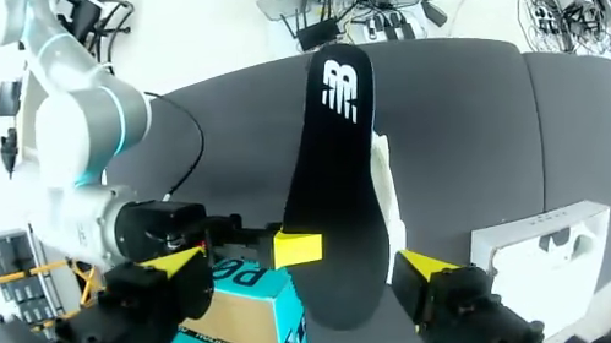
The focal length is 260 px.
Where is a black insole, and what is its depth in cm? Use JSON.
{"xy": [332, 200], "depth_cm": 20.1}
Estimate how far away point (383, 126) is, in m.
0.460
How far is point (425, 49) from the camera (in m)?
0.431
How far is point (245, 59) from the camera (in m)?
1.357
